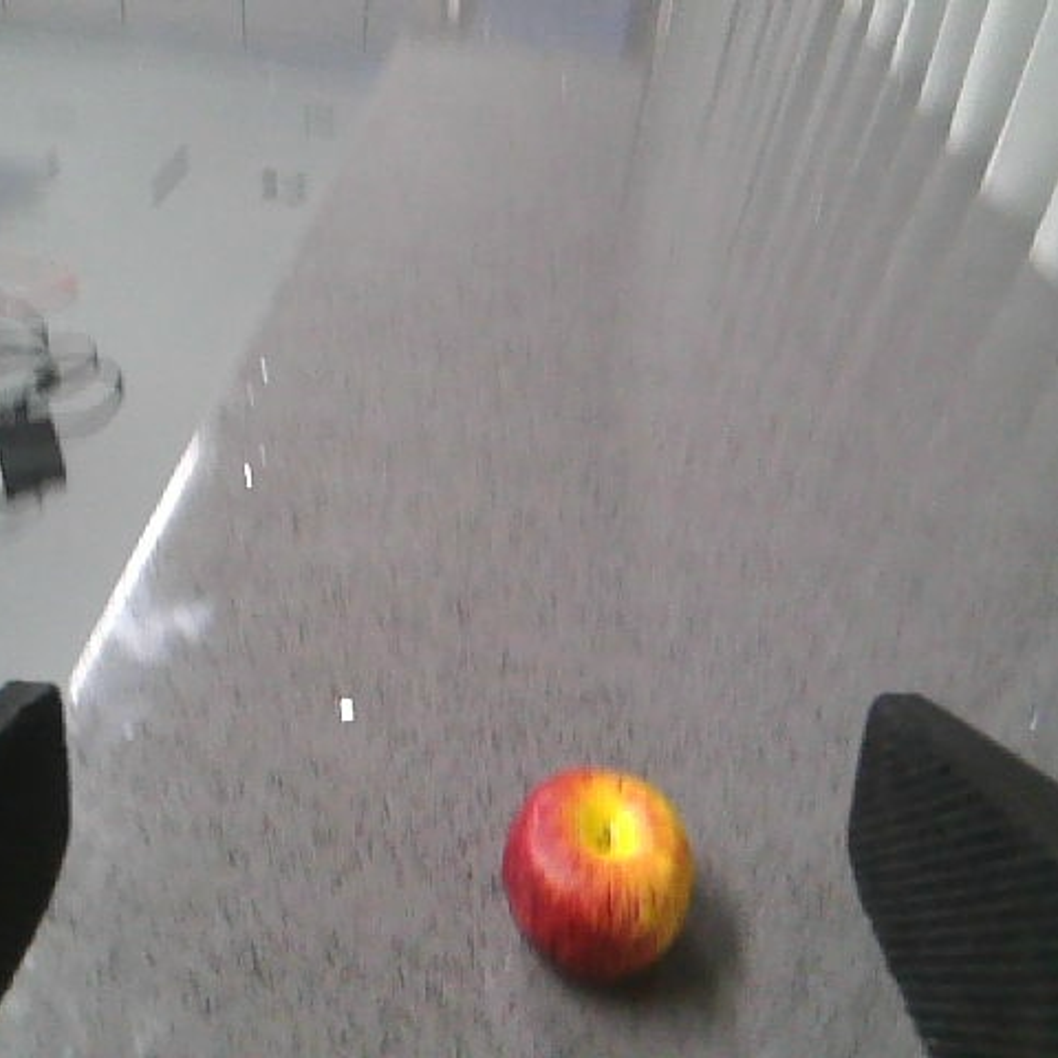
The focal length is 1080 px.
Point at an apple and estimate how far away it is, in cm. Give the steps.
Pixel: (598, 860)
Opposite edges: (576, 978), (617, 773)
Span in the image = √((617 - 576)² + (978 - 773)²) = 209 px
Actual span ≈ 7.5 cm
Depth = focal length × actual span / span in the image = 1080 × 7.5 / 209 = 38.8 cm
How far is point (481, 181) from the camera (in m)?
1.05
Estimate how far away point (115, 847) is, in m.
0.45
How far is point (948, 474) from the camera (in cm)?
72.0
